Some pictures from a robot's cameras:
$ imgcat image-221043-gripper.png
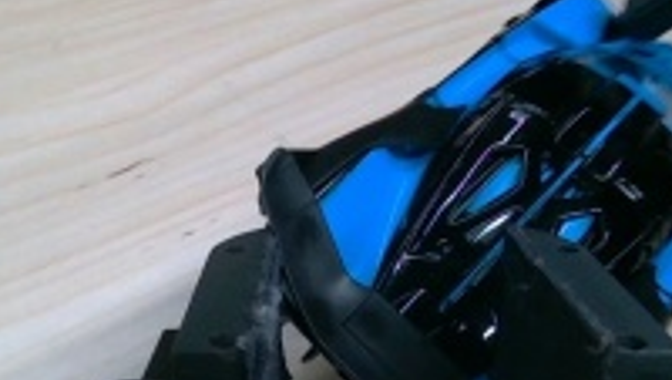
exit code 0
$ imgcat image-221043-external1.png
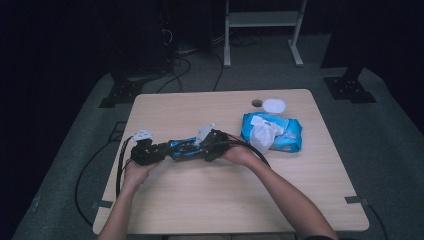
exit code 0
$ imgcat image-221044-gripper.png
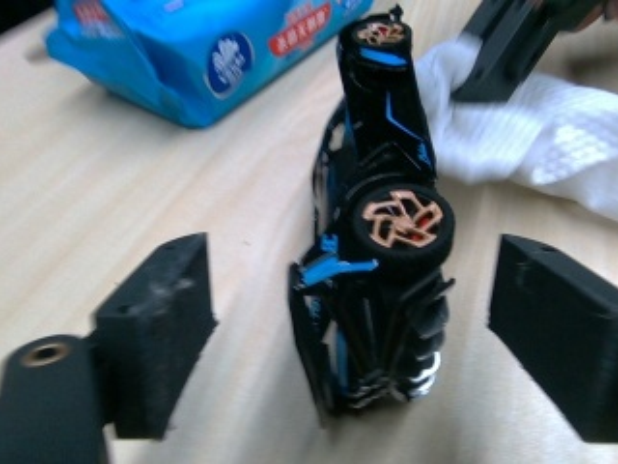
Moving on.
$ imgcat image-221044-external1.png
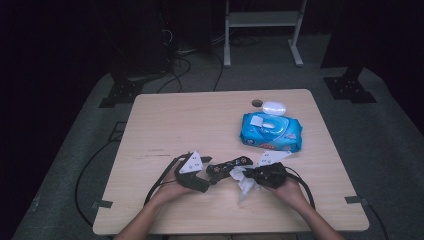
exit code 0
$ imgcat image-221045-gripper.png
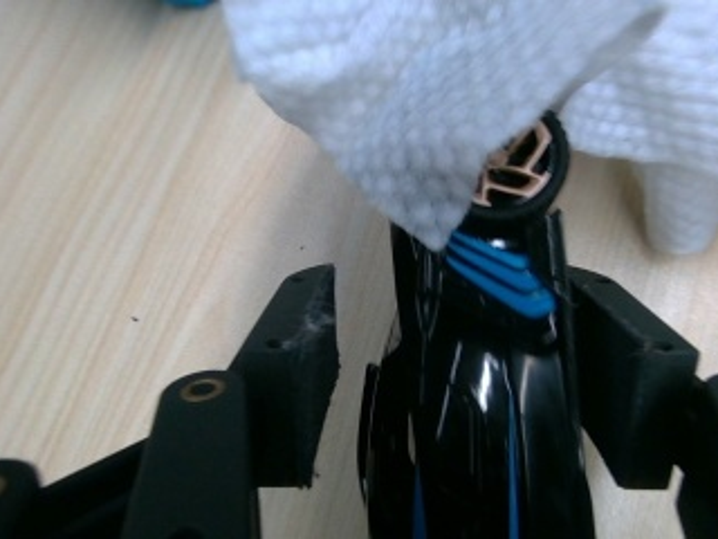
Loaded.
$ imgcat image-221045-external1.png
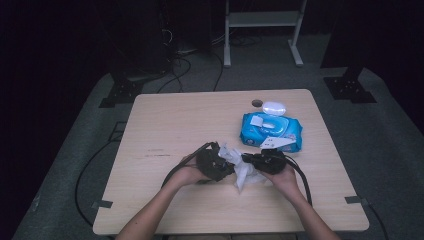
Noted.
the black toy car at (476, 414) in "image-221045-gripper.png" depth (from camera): 7.1 centimeters.
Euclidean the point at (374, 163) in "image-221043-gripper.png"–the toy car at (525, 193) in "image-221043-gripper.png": 2.4 centimeters.
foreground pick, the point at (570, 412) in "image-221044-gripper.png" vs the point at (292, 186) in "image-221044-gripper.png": The point at (570, 412) in "image-221044-gripper.png".
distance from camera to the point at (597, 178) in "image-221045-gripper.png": 12.9 centimeters.
